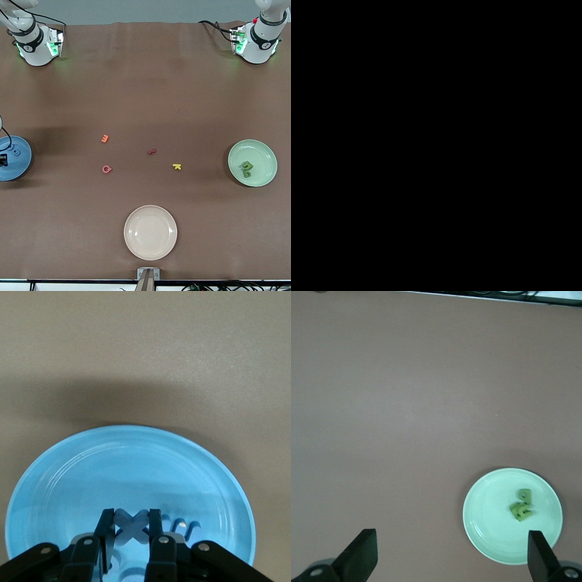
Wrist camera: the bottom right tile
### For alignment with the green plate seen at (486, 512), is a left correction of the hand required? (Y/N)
N.

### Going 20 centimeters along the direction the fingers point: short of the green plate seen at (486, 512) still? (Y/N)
Y.

